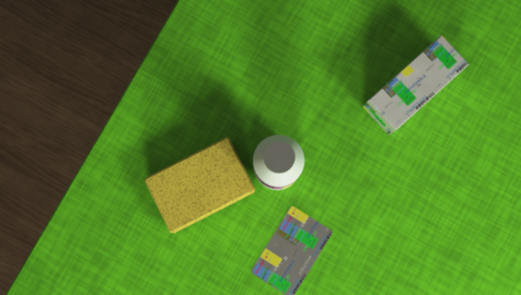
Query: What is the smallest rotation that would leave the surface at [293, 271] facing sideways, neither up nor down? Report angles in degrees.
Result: 90°
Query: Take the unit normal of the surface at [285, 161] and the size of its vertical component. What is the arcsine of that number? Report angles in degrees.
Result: 90°
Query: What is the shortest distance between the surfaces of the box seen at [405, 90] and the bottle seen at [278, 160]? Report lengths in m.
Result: 0.091 m
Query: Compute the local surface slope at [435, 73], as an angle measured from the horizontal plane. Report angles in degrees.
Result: 0°
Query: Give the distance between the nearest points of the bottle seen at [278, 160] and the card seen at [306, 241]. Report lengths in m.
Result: 0.021 m
